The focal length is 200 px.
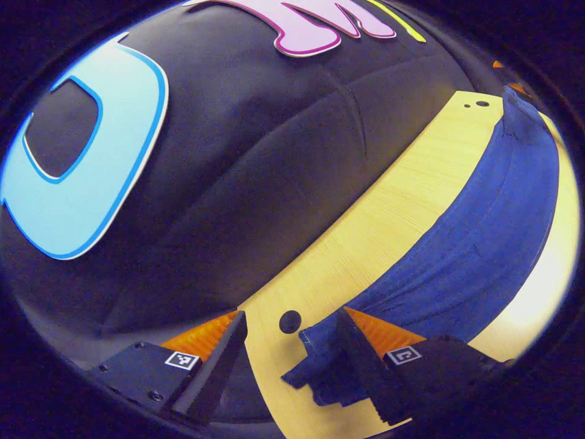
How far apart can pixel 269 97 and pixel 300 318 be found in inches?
14.32

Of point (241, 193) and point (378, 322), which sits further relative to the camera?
point (241, 193)

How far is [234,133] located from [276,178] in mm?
80

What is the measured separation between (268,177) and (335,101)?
13.7cm

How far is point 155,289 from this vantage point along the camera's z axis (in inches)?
8.58

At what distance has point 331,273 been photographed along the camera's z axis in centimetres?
32.1

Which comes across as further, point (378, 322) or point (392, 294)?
point (392, 294)

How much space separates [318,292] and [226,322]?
219 millimetres

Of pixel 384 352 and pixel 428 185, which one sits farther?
pixel 428 185

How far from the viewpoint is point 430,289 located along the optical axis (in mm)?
192

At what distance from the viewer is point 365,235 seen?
0.325m

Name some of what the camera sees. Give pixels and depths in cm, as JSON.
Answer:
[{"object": "light wooden table", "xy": [374, 225], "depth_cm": 32.4}]

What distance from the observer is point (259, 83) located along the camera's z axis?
14.1 cm

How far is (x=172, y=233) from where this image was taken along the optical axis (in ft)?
0.625

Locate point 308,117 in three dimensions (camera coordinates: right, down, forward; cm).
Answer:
(1.8, -12.9, 19.1)

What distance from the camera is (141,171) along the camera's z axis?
13.3 centimetres

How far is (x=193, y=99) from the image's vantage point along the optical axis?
12.3cm

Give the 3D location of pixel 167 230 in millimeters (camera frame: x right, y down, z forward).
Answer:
(-139, 14, 185)
